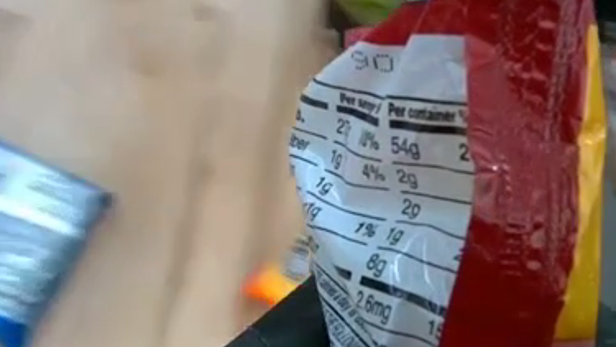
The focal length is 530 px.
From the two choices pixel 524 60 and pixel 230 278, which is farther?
pixel 230 278

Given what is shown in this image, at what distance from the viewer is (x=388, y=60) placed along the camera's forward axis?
7.0 centimetres

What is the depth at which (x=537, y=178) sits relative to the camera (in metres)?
0.06

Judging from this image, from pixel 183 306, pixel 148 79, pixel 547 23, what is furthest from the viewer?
pixel 148 79

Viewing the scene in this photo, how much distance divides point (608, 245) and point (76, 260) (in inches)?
71.00

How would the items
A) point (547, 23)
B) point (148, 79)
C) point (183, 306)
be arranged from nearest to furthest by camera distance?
point (547, 23) → point (183, 306) → point (148, 79)

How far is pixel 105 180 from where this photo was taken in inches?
15.11

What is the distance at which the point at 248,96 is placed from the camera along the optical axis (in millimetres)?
461

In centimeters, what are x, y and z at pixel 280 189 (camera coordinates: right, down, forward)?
(-2.0, 1.3, 42.5)

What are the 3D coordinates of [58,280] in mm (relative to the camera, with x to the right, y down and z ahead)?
(-145, 63, 331)

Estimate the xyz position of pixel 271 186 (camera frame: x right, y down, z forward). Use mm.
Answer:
(-27, 11, 425)

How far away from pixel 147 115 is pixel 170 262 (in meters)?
0.12

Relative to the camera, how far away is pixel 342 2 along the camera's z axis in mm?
475

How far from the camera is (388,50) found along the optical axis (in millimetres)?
70

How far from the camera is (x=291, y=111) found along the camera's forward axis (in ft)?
1.54

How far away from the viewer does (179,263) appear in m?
0.37

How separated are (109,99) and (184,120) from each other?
55mm

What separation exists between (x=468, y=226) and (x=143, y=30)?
0.45 m

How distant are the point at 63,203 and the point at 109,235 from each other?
4.0 cm

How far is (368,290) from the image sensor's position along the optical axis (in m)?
0.06

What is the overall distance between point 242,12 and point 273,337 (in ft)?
1.54

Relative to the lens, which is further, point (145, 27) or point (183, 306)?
point (145, 27)

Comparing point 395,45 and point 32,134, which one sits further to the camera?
point 32,134
